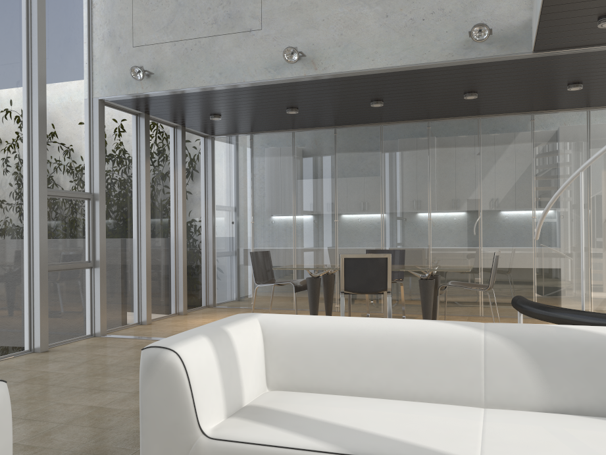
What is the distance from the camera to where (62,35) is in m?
6.19

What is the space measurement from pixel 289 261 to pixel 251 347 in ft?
19.6

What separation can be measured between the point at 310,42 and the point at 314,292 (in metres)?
2.78

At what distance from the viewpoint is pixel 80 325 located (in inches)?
251

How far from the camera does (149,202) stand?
295 inches

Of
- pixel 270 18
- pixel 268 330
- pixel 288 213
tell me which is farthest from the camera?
pixel 288 213

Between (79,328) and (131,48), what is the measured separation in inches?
123

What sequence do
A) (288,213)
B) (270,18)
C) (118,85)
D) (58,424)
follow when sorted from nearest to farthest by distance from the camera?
(58,424)
(270,18)
(118,85)
(288,213)

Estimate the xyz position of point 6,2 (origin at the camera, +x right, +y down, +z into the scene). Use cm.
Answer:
(-280, -213, 549)

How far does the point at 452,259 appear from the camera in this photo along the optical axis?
7998 millimetres

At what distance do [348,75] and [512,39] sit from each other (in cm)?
152

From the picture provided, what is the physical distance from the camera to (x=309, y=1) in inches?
227

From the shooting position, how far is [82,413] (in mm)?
3710

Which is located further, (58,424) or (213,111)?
(213,111)

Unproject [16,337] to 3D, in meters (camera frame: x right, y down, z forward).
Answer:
(-2.74, 1.05, 5.53)

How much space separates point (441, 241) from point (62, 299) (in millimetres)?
4869

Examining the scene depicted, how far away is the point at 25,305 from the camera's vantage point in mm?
5639

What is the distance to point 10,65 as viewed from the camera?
217 inches

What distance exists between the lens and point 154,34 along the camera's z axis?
20.8ft

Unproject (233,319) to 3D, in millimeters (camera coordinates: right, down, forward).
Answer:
(-343, 454, 2886)

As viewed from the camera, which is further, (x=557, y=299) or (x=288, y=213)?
(x=288, y=213)

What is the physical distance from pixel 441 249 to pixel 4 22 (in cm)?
581

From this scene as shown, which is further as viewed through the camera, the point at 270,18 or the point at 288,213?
the point at 288,213
